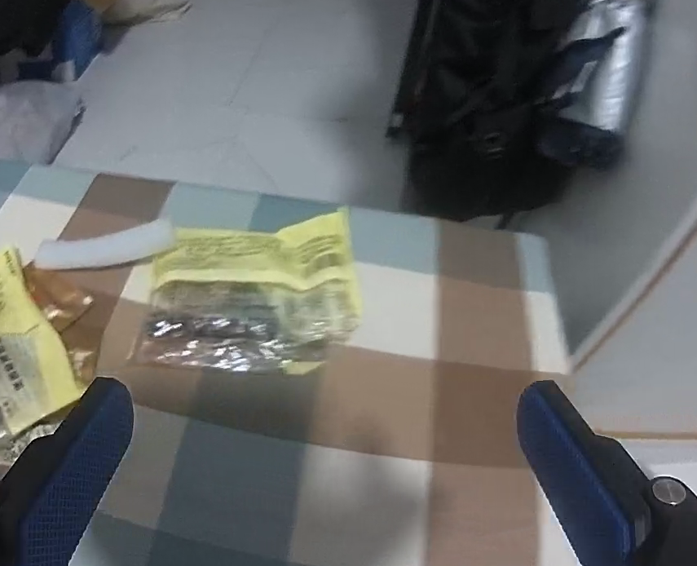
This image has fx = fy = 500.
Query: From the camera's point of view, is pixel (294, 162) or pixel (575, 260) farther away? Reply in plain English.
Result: It's pixel (294, 162).
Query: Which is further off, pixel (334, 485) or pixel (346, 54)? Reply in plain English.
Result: Pixel (346, 54) is the more distant one.
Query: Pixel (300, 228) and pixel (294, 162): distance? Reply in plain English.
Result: My estimate is 0.768 m.
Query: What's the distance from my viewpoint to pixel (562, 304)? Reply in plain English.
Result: About 0.480 m from the camera.
